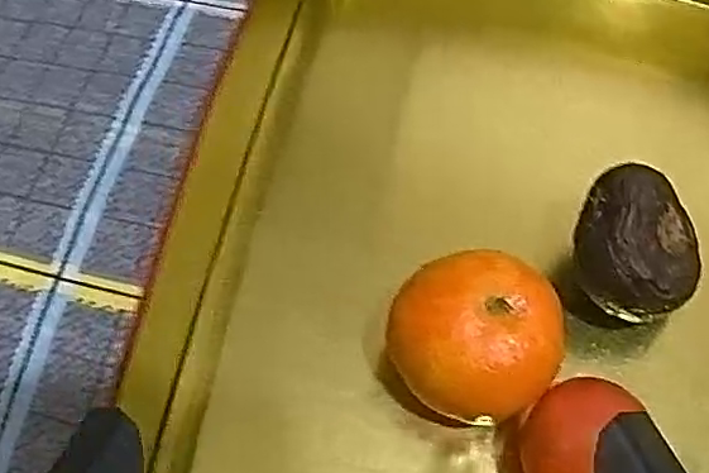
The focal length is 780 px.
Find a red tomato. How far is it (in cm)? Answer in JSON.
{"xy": [561, 428], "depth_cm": 15.9}
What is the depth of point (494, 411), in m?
0.165
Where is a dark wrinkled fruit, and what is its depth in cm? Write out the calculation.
Location: (631, 239)
Edge pixels: (632, 163), (640, 320)
Apparent size = sqrt((640 - 632)^2 + (320 - 163)^2) = 157 px
Real size ≈ 3.9 cm
Distance from the camera = focal length * real size / apparent size = 780 * 3.9 / 157 = 19.4 cm
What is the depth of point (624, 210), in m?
0.182
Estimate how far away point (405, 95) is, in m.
0.237
